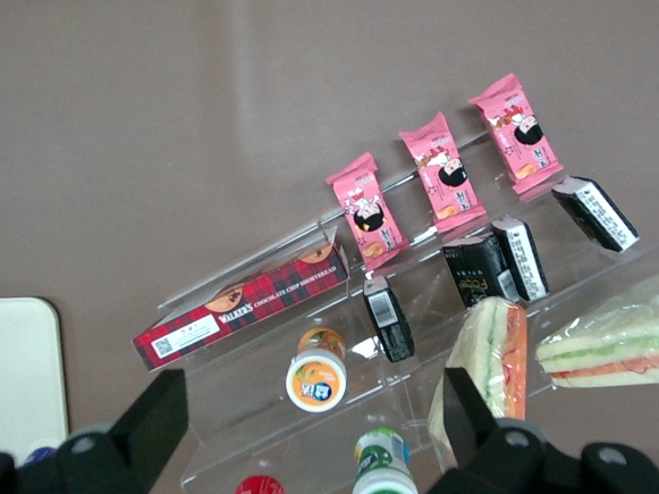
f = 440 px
Measured sideways from the fingers, the position of the sandwich at [642, 337] is 9 inches right.
Along the gripper's pointing direction, the sandwich at [642, 337] lies ahead of the fingertips by 7 inches.
